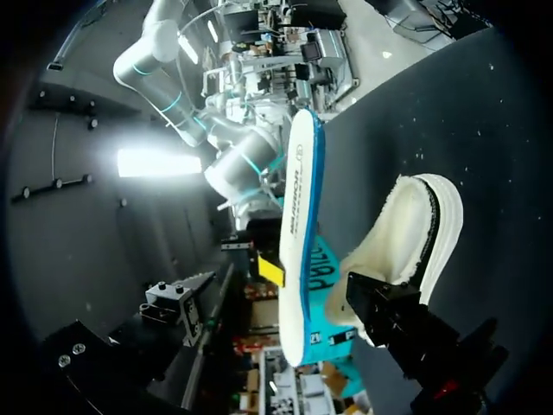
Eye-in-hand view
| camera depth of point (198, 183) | 402.0 centimeters |
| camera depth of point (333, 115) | 120.7 centimeters |
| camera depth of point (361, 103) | 25.8 centimeters |
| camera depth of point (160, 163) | 188.4 centimeters |
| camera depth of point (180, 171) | 240.2 centimeters |
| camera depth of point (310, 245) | 11.0 centimeters |
